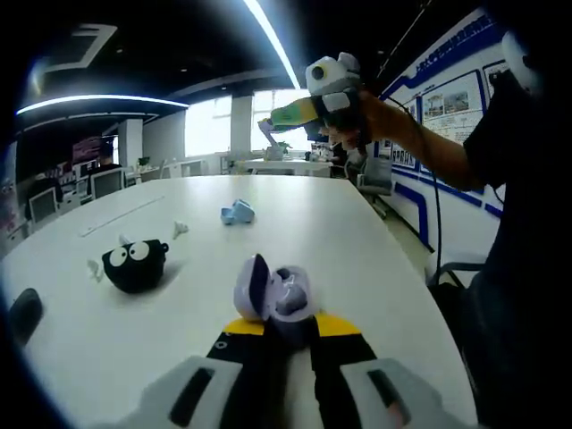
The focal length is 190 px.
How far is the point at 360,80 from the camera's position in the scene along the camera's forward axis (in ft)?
0.657

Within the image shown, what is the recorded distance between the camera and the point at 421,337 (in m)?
0.095

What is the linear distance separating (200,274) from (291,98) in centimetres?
501.3

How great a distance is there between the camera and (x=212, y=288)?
14.8 cm

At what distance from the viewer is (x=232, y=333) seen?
0.254 feet

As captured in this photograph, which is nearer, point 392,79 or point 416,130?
point 416,130

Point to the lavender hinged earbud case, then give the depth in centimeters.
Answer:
[274, 295], 9.8 centimeters

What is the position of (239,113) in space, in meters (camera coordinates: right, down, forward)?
(-1.369, -2.975, 4.219)

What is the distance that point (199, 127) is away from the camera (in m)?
4.405

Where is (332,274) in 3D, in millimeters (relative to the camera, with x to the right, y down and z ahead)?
(39, 46, 174)

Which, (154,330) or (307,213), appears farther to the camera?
(307,213)

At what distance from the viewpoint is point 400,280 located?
161 millimetres

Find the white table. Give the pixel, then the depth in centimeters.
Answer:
(357,241), 23.8 centimeters

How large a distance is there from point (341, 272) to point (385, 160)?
307.4 cm

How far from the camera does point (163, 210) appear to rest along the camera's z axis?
0.346 m

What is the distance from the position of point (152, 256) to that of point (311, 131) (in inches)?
9.77

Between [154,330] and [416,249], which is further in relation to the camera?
[416,249]

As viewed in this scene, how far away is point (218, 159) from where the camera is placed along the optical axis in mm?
4466

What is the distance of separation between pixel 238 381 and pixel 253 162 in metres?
2.347
